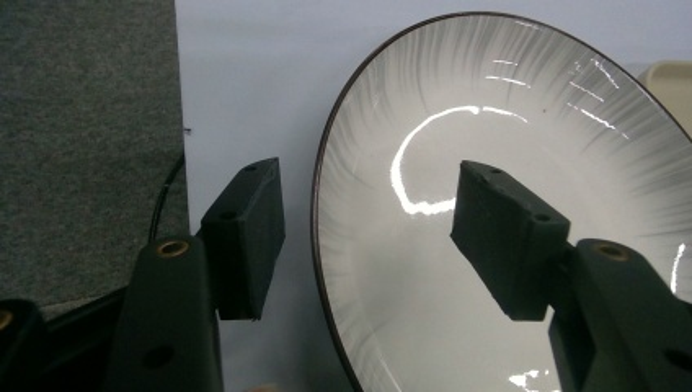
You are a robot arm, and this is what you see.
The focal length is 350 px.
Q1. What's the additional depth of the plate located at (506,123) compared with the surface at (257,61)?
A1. Approx. 2.1cm

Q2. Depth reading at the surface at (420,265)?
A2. Approx. 12.4cm

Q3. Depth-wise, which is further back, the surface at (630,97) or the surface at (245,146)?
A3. The surface at (630,97)

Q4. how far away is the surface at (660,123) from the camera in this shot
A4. Approx. 15.5cm

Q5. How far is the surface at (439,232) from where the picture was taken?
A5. Approx. 13.0cm

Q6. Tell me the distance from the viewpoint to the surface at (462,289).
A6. Approx. 12.6cm

